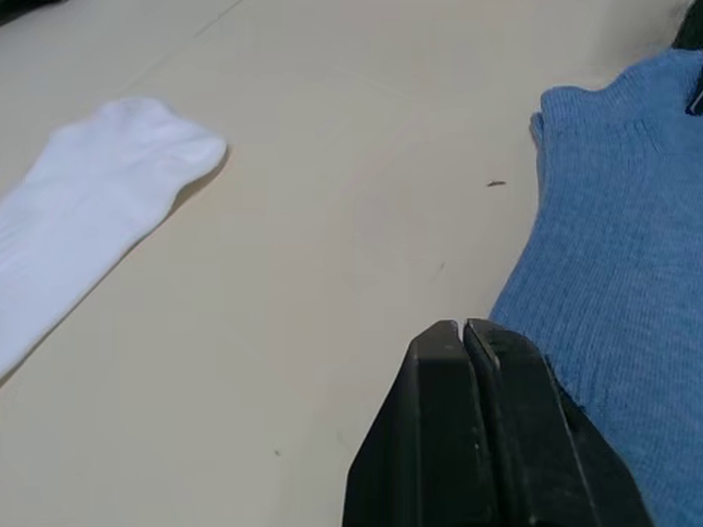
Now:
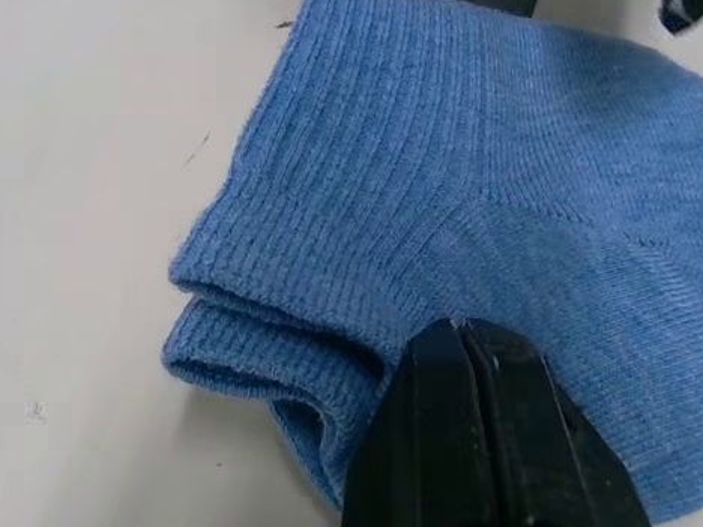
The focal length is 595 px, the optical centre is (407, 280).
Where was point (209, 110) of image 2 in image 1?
[464, 272]
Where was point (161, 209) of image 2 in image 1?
hidden
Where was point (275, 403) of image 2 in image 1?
hidden
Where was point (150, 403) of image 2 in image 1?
hidden
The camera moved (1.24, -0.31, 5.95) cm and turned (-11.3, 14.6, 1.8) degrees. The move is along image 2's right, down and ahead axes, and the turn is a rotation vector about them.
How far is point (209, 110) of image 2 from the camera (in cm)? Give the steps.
Same point in image 1: (464, 272)
Lens distortion: small
With the camera's turn undone = (464, 272) rotated by (11.3, -14.6, -1.8) degrees = (308, 152)
Shift in x = 308 - 209 = 99 px
Pixels from centre = 308 - 407 = -99 px
Depth = (focal length · move right - pixels from centre · move ahead) / shift = (595 · 1.24 - (-99) · 5.95) / 99 = (737.8 - (-589.05)) / 99 = 1326.85 / 99 = 13.4 cm
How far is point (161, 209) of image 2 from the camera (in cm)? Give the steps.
Same point in image 1: hidden, so can't triangulate
Estimated depth ≈ 11.8 cm
